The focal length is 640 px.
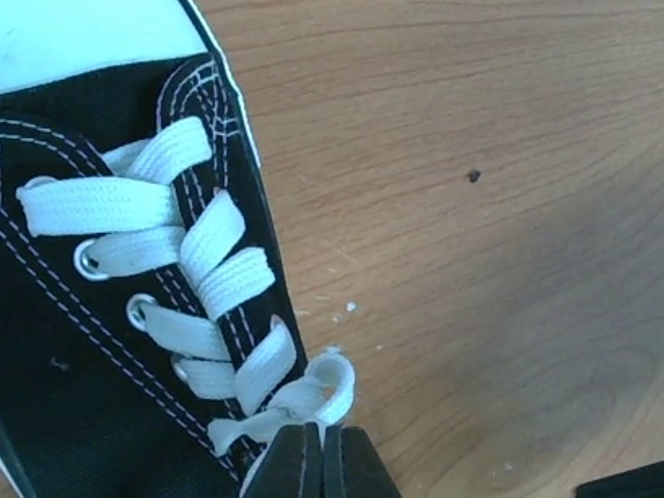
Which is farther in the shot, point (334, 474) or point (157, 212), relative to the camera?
point (157, 212)

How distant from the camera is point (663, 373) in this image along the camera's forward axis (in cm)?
27.3

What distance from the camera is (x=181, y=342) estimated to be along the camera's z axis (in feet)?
0.433

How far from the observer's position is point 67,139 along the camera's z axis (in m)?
0.132

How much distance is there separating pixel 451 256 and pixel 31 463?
0.149 meters

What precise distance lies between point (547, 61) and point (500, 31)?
0.026 meters

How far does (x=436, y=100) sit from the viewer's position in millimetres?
235

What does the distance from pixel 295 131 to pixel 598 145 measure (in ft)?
0.466

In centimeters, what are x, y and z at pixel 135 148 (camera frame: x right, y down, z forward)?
(-4.2, -2.1, 13.4)

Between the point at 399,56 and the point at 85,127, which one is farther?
the point at 399,56

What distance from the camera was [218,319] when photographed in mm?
129

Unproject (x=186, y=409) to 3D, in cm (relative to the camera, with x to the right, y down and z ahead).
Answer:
(-3.2, 3.5, 14.0)

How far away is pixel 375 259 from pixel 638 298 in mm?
130

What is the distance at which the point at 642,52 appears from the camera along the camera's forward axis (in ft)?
0.965

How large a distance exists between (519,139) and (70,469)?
0.196 meters

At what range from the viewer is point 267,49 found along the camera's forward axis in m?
0.205

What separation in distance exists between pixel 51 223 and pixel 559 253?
0.194 metres

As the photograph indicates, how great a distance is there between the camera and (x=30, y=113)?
0.131 meters

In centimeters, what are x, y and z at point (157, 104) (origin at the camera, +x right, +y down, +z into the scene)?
(-3.9, -3.2, 14.0)

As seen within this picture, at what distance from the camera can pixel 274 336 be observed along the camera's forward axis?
0.130 metres

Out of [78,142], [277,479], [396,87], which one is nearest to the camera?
[277,479]

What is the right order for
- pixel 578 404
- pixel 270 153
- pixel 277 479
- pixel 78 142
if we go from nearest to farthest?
1. pixel 277 479
2. pixel 78 142
3. pixel 270 153
4. pixel 578 404

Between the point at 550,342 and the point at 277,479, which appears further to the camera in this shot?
the point at 550,342
